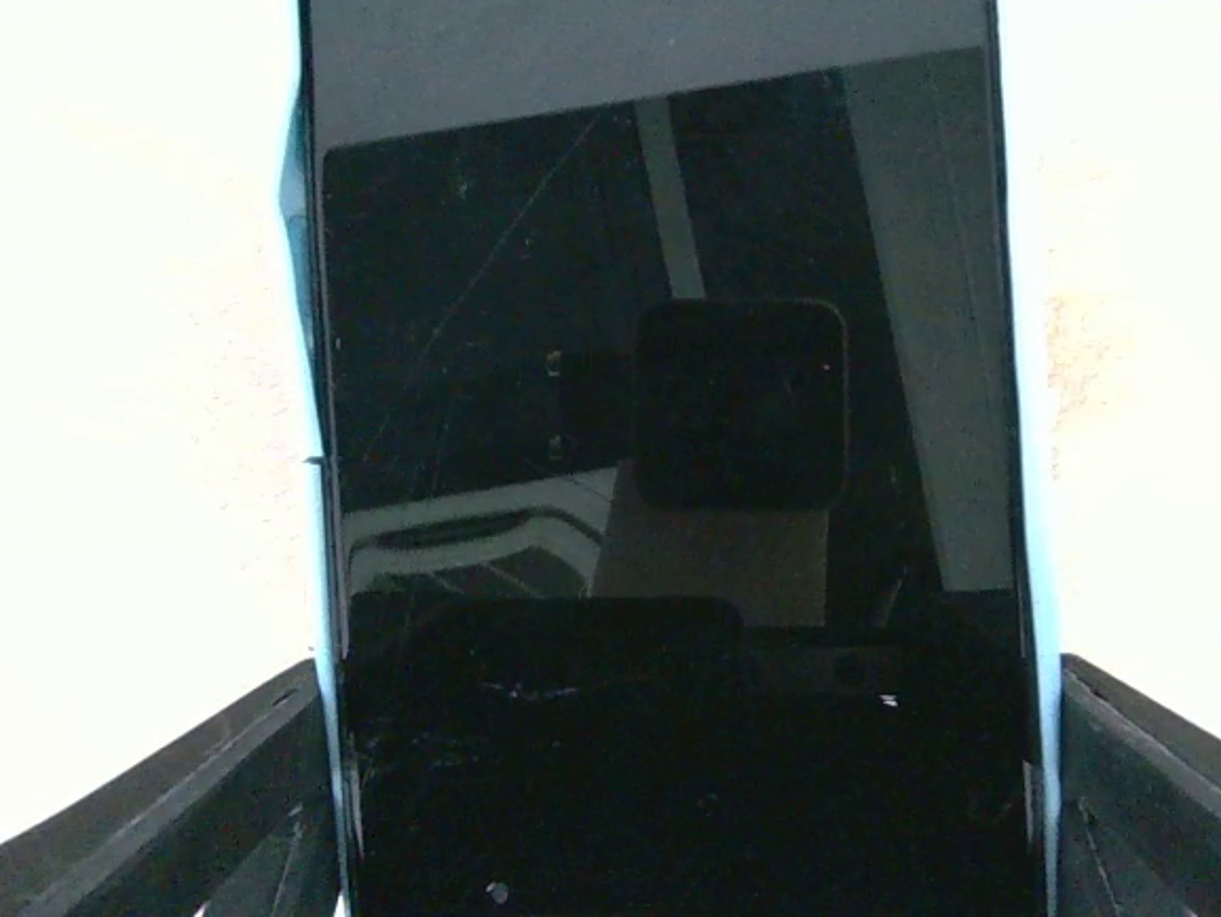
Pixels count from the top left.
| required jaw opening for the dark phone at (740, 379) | 0.021 metres. |
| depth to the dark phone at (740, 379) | 0.080 metres. |
